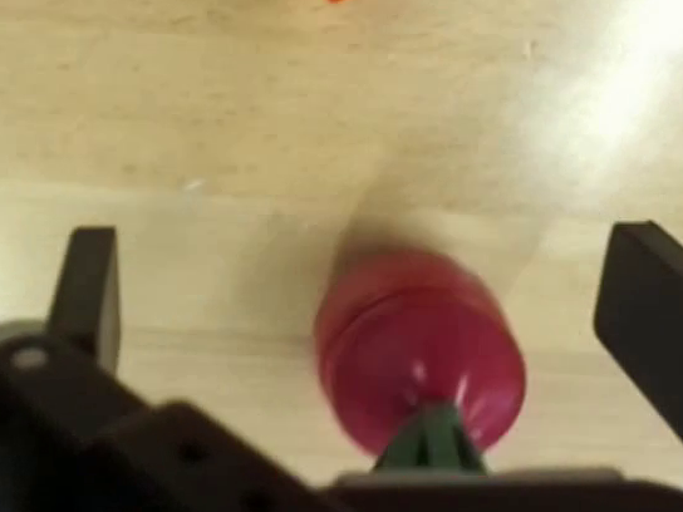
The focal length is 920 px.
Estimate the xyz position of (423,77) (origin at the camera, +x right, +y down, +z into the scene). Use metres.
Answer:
(0.021, -0.047, 0.243)

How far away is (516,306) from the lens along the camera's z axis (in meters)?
0.282

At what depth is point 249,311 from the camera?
270 millimetres

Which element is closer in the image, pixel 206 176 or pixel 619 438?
pixel 206 176

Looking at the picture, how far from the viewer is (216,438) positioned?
3.62 inches

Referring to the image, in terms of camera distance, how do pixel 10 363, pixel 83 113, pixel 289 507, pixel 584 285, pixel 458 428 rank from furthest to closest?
pixel 584 285 > pixel 83 113 > pixel 458 428 > pixel 10 363 > pixel 289 507

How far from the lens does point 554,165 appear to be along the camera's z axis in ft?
0.857

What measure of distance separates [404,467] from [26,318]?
122 millimetres

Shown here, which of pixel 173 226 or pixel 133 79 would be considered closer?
pixel 133 79

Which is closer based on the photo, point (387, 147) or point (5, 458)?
point (5, 458)

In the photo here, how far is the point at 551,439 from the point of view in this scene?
0.308 meters

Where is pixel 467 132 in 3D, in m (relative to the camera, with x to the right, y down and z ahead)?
(0.033, -0.033, 0.253)

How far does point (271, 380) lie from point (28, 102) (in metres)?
0.112

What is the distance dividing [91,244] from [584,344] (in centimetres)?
18.8

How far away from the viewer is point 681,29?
24.7 cm

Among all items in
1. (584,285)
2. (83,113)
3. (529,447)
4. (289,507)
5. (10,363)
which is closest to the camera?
(289,507)

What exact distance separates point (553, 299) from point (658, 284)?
0.129 metres

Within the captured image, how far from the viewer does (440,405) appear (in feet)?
0.715

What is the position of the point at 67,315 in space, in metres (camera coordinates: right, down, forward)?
(-0.038, 0.008, 0.123)

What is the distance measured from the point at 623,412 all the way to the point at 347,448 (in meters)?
0.088

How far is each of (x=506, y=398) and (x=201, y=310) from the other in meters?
0.091

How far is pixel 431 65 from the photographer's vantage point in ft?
0.793

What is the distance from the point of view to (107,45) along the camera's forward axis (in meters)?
0.226
